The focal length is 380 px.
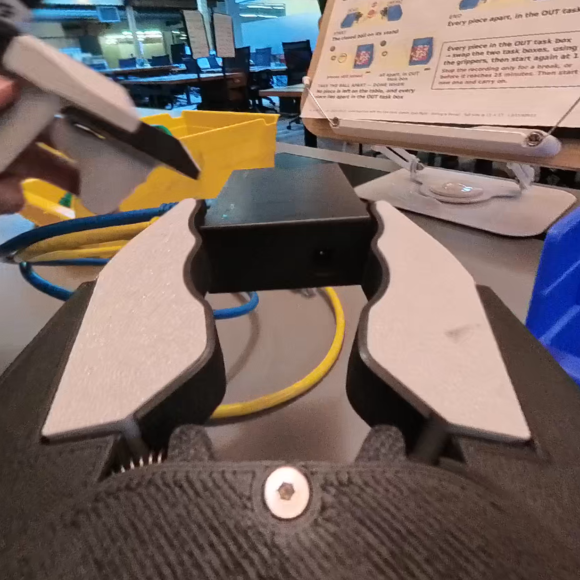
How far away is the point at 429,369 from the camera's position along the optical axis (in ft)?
0.24

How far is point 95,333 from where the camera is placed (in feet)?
0.26

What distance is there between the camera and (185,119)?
594mm

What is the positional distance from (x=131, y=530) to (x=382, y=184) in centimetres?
51.2

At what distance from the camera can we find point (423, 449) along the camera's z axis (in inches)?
2.84

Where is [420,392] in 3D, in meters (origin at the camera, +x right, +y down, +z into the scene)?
(0.023, 0.017, 0.071)

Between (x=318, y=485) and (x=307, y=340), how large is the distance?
8.20 inches

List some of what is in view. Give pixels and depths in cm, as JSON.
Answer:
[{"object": "yellow bin", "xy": [221, 152], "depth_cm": 43.2}, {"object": "black switch", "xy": [282, 241], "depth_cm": 11.3}, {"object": "stand", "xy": [485, 214], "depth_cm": 40.7}]

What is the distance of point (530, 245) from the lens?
0.35m

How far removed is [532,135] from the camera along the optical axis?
27.9cm

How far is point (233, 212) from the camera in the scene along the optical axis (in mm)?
119

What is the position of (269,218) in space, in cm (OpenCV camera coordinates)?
(-0.6, -2.3, 11.4)

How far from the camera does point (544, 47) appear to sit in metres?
0.28
